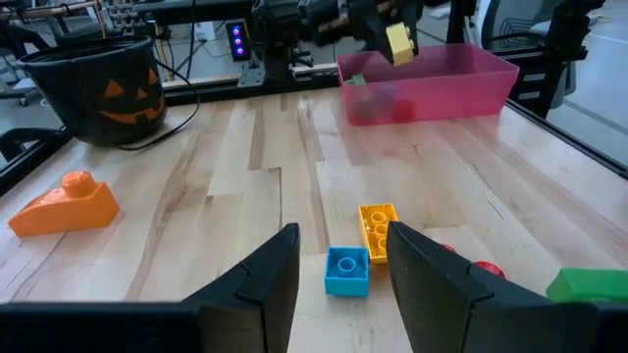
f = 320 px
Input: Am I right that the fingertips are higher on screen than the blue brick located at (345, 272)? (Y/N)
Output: Y
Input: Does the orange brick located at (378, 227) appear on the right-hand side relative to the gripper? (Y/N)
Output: Y
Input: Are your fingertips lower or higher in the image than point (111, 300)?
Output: higher
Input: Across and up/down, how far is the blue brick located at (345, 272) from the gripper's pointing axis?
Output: 0.4in right, 3.5in down
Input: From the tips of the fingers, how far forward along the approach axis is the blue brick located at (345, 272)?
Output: 3.9in
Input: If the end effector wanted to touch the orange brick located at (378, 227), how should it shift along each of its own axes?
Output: 1.6in right, 3.0in down, 5.7in forward
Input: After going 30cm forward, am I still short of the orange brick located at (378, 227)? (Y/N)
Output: N
